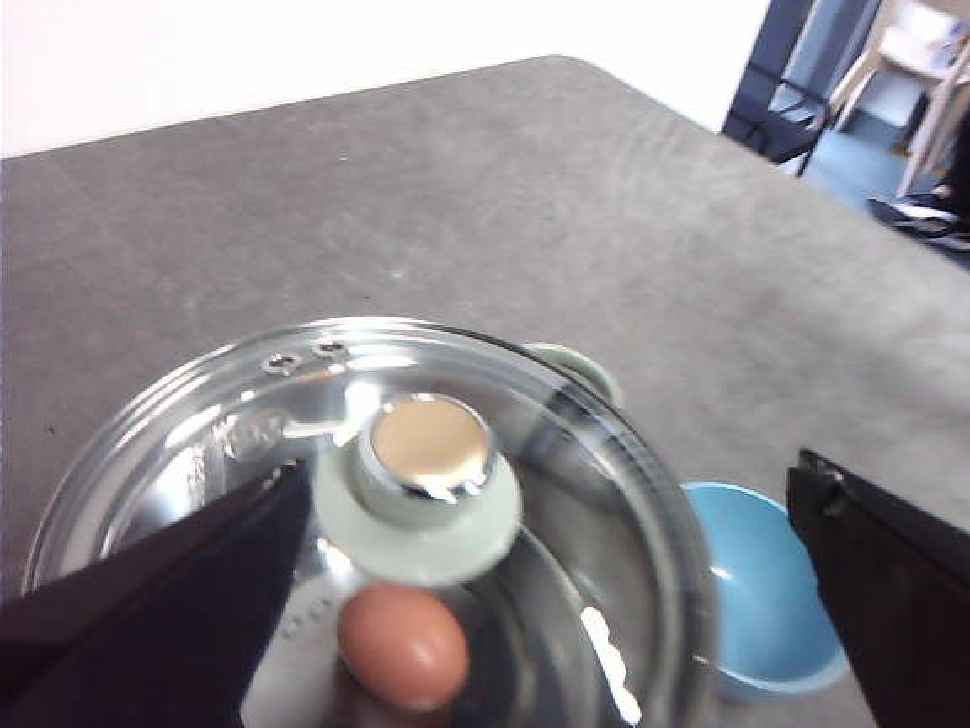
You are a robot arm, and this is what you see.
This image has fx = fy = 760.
Query: Drawing a vertical line through the lid, how many of the brown egg seen at (401,642) and the lid lie strictly to its right in the picture: one or none?
[A] none [B] one
Result: [A] none
Query: If the lid were shoved straight toward the brown egg seen at (401,642), which way would it slide in the camera's view, right or left?
[A] left [B] right
Result: [A] left
